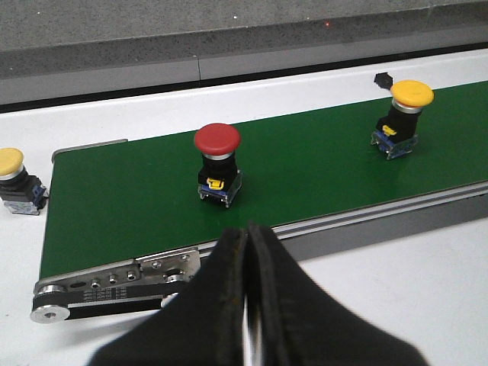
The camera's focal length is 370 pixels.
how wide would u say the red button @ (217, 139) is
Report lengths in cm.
about 4 cm

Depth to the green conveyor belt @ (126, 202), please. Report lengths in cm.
about 36 cm

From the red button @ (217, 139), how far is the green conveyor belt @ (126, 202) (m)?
about 0.12 m

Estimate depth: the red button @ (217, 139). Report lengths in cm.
about 31 cm

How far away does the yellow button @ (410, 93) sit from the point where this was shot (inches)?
about 14 in

